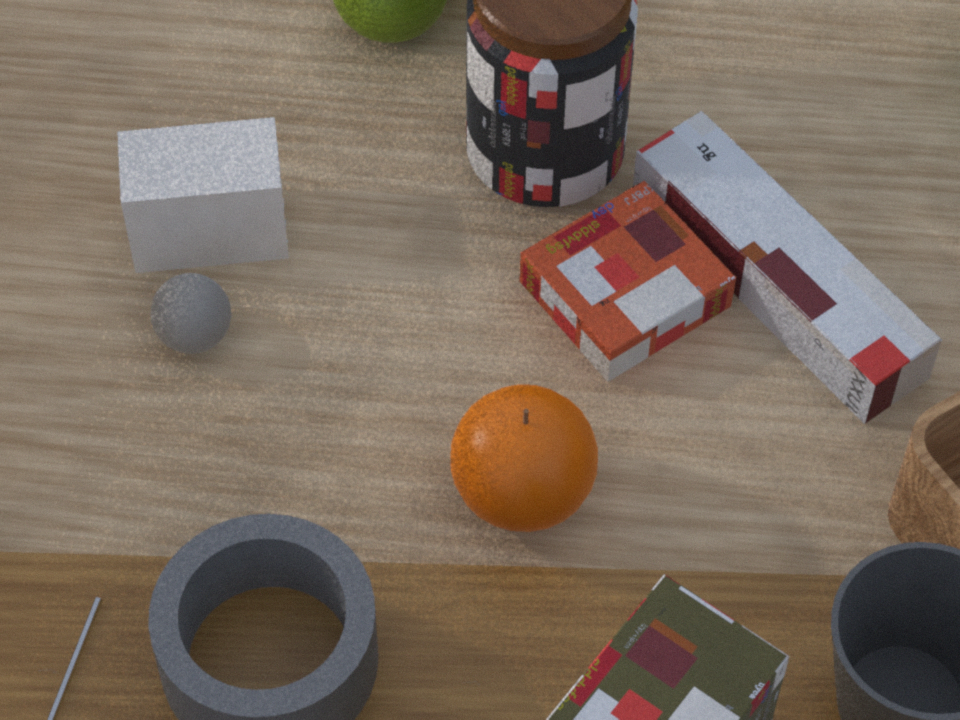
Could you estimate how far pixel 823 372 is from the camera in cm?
115.1

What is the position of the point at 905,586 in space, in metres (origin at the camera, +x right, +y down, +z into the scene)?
(0.193, 0.103, 1.038)

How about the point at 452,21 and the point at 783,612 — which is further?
the point at 452,21

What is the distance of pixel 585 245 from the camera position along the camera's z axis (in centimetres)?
117.0

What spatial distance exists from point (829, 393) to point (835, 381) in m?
0.011

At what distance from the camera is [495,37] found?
1.121 meters

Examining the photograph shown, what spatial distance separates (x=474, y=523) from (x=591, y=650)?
0.088m

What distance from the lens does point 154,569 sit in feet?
3.598

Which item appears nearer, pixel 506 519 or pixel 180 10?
pixel 506 519

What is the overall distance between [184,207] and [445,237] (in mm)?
142

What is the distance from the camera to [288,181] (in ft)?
4.024

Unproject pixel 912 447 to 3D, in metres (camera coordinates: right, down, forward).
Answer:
(0.200, 0.040, 1.056)

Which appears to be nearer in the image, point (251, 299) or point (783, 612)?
point (783, 612)

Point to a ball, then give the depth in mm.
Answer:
(190, 313), 1135 mm

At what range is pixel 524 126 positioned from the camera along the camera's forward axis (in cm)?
115.7

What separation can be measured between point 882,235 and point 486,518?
282 mm

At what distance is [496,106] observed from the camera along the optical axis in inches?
45.52

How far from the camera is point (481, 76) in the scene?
3.772 ft
